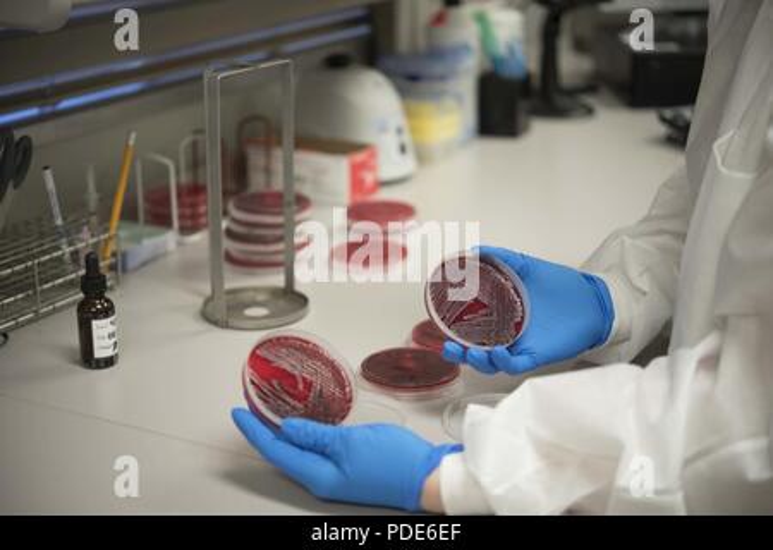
The z-distance from the camera to the amber dropper bottle seen at (97, 318) is one hundred fifty-eight centimetres.
The width of the red blood agar plate seen at (298, 378) is ten centimetres.
The amber dropper bottle seen at (97, 318) is approximately three centimetres in width.
Between the blue nitrile glove seen at (349, 459) and the black object on counter seen at (657, 64), the nearer to the camera turns out to be the blue nitrile glove.
